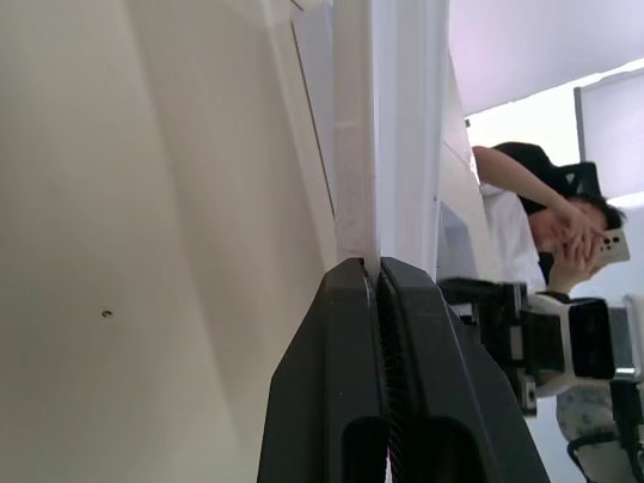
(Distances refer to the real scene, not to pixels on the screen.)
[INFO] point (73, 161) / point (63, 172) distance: 0.2 inches.
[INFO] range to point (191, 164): 6.3 inches.
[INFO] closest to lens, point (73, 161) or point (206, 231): Point (73, 161).
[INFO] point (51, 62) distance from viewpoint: 4.8 inches.
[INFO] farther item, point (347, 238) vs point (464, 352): Point (347, 238).
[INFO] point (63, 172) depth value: 4.6 inches.
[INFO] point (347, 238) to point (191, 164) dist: 3.2 inches.
